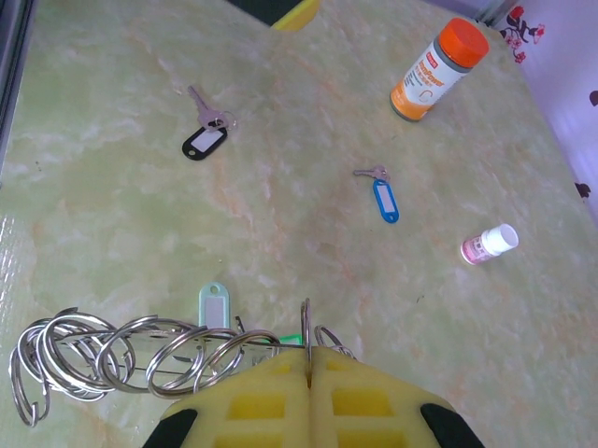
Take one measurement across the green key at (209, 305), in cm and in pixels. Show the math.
Real span ≈ 2.2 cm
Endpoints: (198, 305), (229, 305)
Apparent span = 229 − 198 = 31 px
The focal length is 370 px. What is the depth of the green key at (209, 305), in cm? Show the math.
Depth = focal length × real span / apparent span = 370 × 2.2 / 31 = 26.3 cm
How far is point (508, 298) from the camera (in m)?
0.393
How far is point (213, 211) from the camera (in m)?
0.296
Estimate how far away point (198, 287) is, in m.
0.266
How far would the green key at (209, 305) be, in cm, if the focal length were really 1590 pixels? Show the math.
Depth = focal length × real span / apparent span = 1590 × 2.2 / 31 = 112.8 cm
